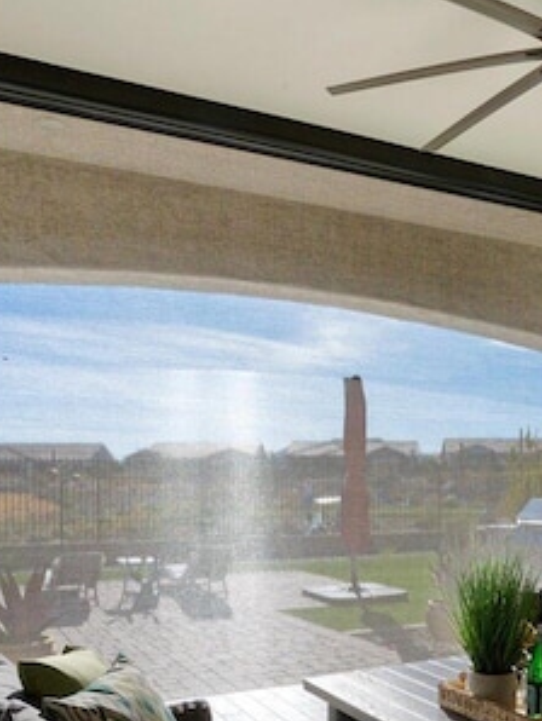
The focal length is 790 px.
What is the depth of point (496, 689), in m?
2.48
